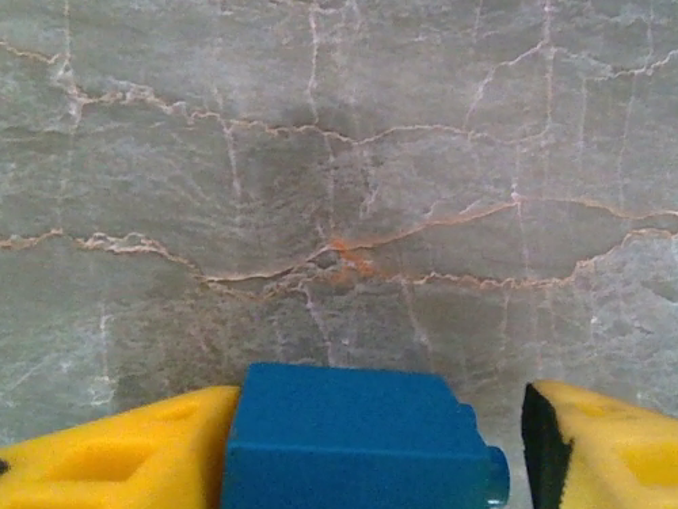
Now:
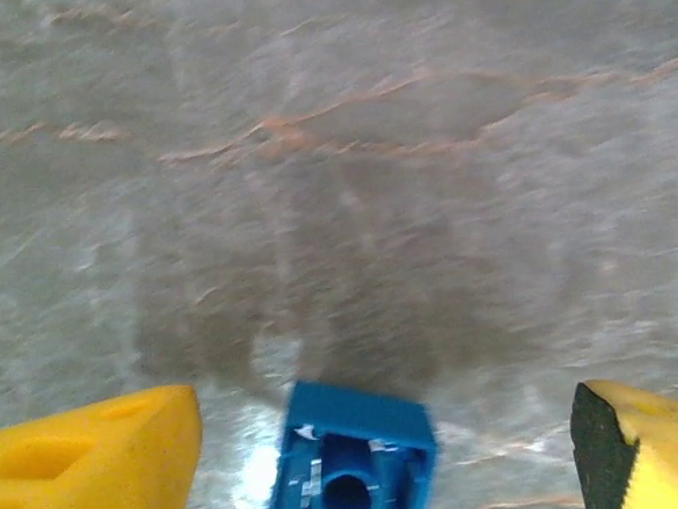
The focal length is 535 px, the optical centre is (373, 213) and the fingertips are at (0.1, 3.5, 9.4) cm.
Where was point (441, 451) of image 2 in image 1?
out of view
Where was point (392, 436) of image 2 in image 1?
out of view
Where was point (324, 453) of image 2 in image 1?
out of view
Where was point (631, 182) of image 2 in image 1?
out of view
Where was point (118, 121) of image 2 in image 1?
[156, 232]
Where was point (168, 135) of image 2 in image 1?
[216, 252]
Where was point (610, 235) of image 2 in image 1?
out of view
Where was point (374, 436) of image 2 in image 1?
out of view
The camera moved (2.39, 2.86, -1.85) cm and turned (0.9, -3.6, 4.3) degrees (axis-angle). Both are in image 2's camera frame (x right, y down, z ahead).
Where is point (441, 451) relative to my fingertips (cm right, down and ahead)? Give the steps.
In image 1: out of view, so can't triangulate
Estimated depth ≈ 12.9 cm
Right of the camera = (x - centre x) * depth / focal length = (441 - 373) * 12.9 / 535 = 1.6 cm
Down from the camera = (y - centre y) * depth / focal length = (451 - 213) * 12.9 / 535 = 5.7 cm
From the fingertips = (right, down, depth) - fingertips = (1.6, 5.7, 12.9) - (0.1, 3.5, 9.4) = (1.5, 2.2, 3.5) cm
If I closed now, would that point be between the fingertips? no
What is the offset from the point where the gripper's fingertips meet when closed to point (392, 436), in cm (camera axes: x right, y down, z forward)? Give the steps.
In image 1: out of view, so can't triangulate
Estimated depth ≈ 10.5 cm
Right of the camera = (x - centre x) * depth / focal length = (392 - 373) * 10.5 / 535 = 0.4 cm
Down from the camera = (y - centre y) * depth / focal length = (436 - 213) * 10.5 / 535 = 4.4 cm
From the fingertips = (right, down, depth) - fingertips = (0.4, 4.4, 10.5) - (0.1, 3.5, 9.4) = (0.3, 0.9, 1.1) cm
If I closed now, would that point be between the fingertips? maybe
